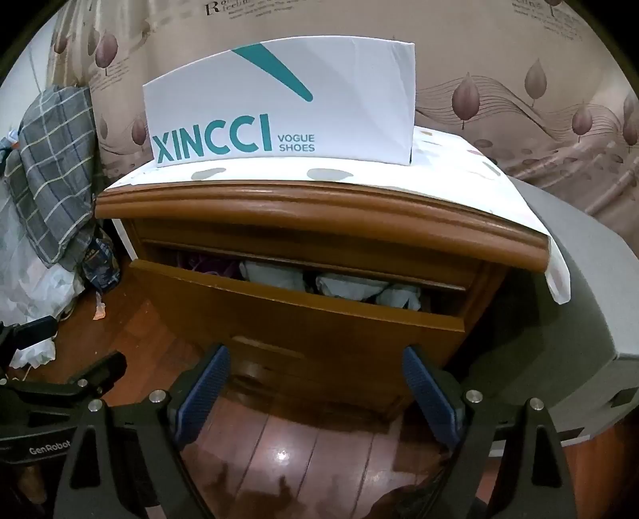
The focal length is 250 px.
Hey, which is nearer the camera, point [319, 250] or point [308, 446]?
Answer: Point [319, 250].
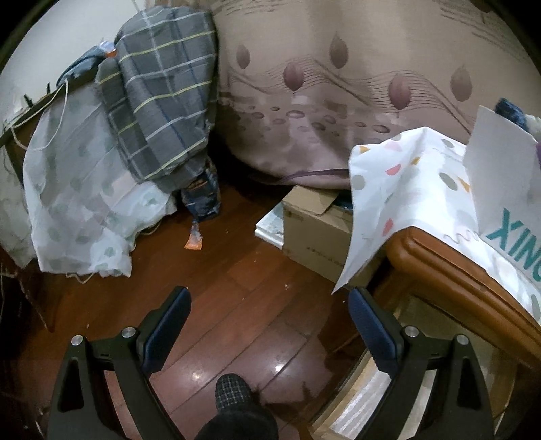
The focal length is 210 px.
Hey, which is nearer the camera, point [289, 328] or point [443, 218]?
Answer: Point [443, 218].
